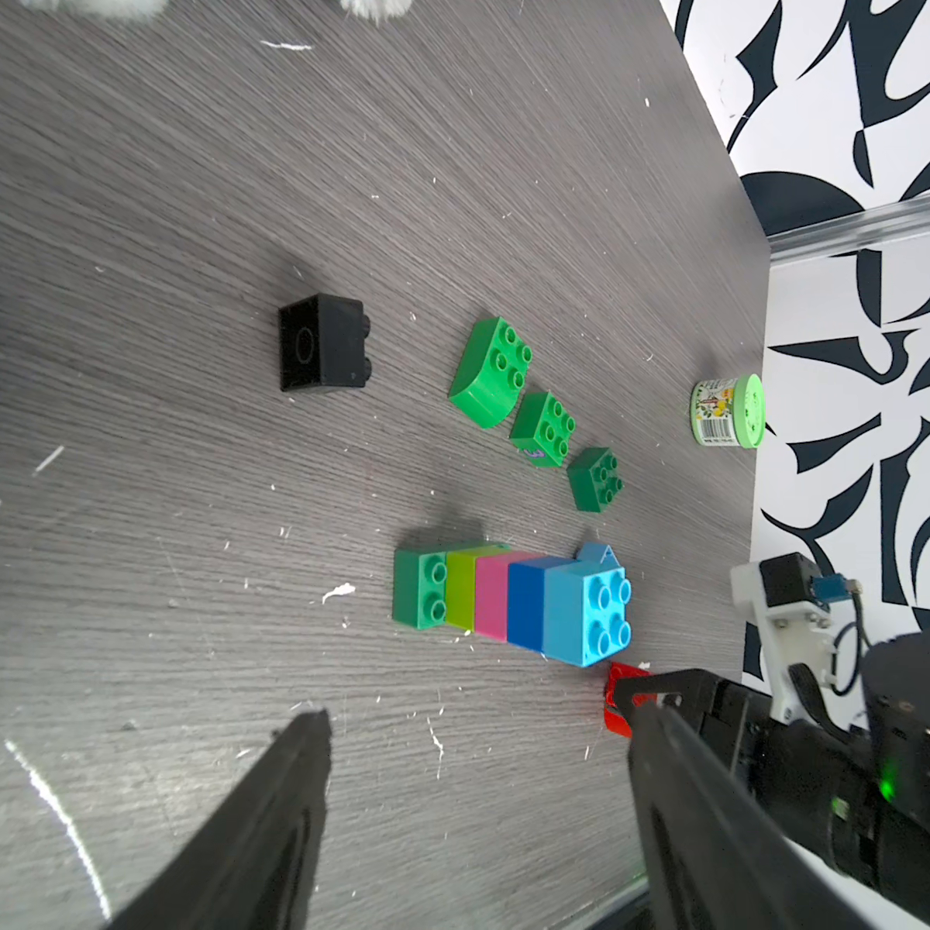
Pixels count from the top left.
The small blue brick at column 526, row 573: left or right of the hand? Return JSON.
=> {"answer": "right"}
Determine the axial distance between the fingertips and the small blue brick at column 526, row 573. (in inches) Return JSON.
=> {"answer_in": 4.2}
